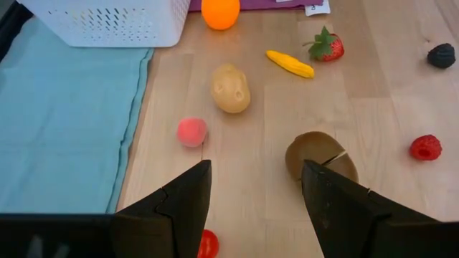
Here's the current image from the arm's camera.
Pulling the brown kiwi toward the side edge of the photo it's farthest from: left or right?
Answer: Left
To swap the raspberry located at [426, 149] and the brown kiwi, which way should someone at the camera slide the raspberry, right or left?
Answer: Left
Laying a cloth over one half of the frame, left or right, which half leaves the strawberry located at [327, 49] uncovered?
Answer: Left
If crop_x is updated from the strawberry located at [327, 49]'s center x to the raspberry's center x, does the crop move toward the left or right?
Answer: Right
